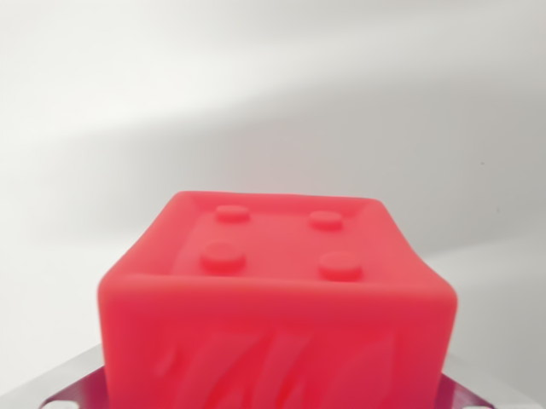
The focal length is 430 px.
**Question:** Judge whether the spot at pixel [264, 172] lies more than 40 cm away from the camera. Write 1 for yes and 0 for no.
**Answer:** 0

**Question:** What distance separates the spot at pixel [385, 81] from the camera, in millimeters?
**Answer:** 157 mm

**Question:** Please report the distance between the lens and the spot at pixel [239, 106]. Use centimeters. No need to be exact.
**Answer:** 16 cm

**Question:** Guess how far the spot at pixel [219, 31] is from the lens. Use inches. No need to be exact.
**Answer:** 6 in

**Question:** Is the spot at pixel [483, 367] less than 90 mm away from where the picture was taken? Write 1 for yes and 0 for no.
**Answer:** 0

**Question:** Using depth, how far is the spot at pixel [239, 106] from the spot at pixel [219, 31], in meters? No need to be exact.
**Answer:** 0.03 m

